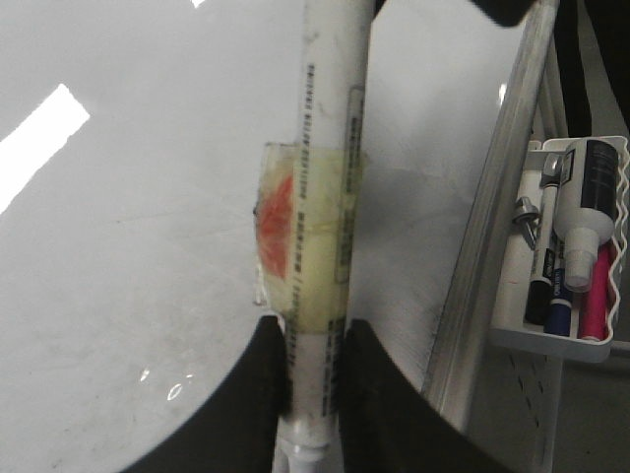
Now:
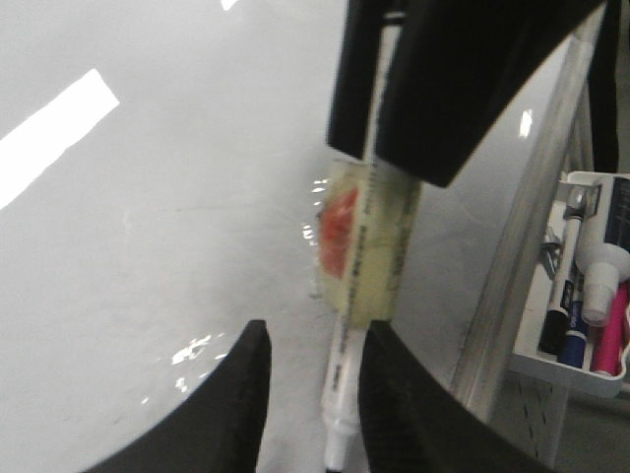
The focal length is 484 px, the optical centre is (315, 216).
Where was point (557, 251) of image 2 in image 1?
[536, 221]
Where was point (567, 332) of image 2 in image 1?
[552, 301]
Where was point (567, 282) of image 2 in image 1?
[548, 250]
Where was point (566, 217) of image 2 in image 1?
[542, 185]
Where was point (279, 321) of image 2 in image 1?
[236, 330]
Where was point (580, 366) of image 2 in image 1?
[567, 333]
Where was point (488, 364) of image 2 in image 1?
[465, 348]
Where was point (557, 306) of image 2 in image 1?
[540, 276]
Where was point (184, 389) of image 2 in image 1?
[135, 416]
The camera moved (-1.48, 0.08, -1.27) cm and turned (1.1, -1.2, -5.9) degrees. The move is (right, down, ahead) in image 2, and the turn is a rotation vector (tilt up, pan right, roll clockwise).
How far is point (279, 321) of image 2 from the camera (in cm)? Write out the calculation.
In image 1: (236, 330)
Lens distortion: small
Without the rotation = (236, 330) rotated by (-1.1, 1.2, 5.9) degrees = (234, 331)
Disparity in x = 234 - 279 = -45 px
Pixels from centre = 234 - 315 = -81 px
Depth = (focal length * move right - pixels from centre * move ahead) / disparity = (484 * (-1.48) - (-81) * (-1.27)) / (-45) = (-716.32 - 102.87) / (-45) = -819.19 / (-45) = 18.2 cm
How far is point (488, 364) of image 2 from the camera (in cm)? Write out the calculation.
In image 1: (465, 348)
Lens distortion: small
Without the rotation = (465, 348) rotated by (-1.1, 1.2, 5.9) degrees = (462, 374)
Disparity in x = 462 - 488 = -26 px
Pixels from centre = 462 - 315 = 147 px
Depth = (focal length * move right - pixels from centre * move ahead) / disparity = (484 * (-1.48) - 147 * (-1.27)) / (-26) = (-716.32 - (-186.69)) / (-26) = -529.63 / (-26) = 20.4 cm
